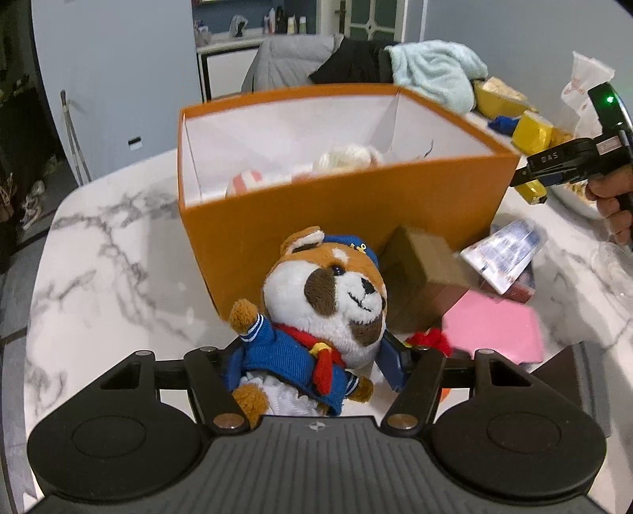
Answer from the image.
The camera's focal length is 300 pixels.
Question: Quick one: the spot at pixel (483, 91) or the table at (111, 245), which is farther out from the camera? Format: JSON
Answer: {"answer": "spot at pixel (483, 91)"}

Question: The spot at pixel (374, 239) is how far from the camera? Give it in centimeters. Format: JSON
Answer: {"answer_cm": 22.3}

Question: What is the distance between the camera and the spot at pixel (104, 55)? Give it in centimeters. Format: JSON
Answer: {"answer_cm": 95.2}

